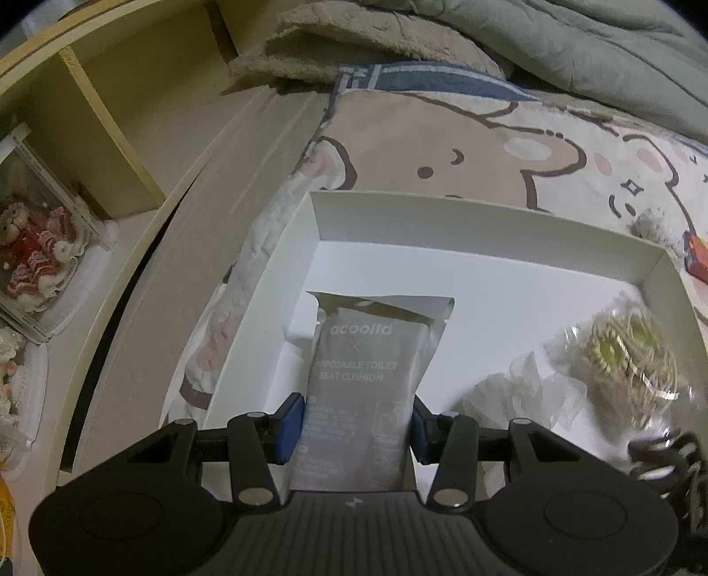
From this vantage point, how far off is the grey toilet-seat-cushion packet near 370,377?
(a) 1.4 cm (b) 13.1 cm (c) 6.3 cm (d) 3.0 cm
(b)
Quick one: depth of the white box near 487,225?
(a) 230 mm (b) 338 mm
(a)
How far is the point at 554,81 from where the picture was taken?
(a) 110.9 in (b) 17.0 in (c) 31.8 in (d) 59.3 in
(b)
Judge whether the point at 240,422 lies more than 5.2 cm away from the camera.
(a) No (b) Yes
(b)
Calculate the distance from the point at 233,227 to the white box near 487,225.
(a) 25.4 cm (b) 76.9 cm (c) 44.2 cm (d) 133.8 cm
(a)
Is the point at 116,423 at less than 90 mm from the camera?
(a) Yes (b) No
(b)
